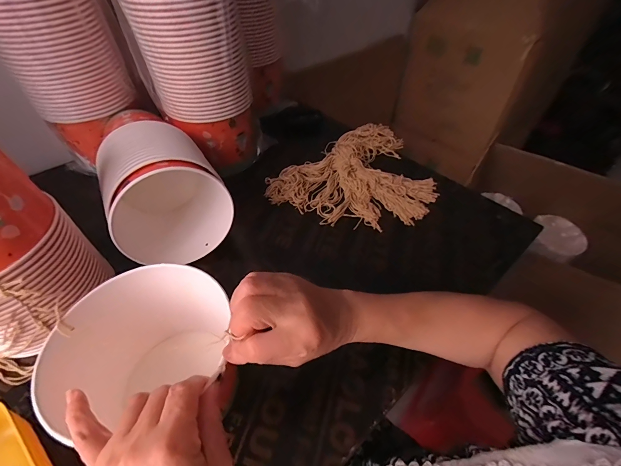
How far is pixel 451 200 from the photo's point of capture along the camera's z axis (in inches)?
23.25

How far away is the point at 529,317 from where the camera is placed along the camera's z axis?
318 mm

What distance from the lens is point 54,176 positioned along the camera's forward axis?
2.638 ft

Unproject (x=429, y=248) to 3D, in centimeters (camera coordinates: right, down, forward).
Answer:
(20.8, 2.7, 53.6)

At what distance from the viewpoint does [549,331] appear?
299 millimetres

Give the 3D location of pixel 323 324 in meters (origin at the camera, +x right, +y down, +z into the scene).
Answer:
(0.011, 0.078, 0.260)

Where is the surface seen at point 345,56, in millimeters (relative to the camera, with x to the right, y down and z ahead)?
(152, -761, 1326)

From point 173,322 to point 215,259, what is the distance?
13.8 centimetres

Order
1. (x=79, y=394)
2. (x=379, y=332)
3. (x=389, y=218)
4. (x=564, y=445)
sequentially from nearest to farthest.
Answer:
(x=564, y=445) → (x=79, y=394) → (x=379, y=332) → (x=389, y=218)

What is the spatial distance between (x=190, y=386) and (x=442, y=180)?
57.5cm

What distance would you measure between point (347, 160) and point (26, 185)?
50.8 centimetres

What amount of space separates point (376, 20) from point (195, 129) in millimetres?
903

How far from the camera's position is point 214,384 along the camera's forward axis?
0.25m

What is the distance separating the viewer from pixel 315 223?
56.2 cm

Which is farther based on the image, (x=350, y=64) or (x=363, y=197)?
(x=350, y=64)

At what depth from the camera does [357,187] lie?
60.4cm

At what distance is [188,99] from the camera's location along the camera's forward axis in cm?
53.0

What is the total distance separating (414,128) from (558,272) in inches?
36.46

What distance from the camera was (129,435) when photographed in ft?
0.67

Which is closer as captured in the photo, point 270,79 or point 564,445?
point 564,445

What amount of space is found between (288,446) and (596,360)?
30.0 cm

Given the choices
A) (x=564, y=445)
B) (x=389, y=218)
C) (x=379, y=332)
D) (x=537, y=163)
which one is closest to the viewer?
(x=564, y=445)

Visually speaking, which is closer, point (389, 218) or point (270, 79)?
point (389, 218)
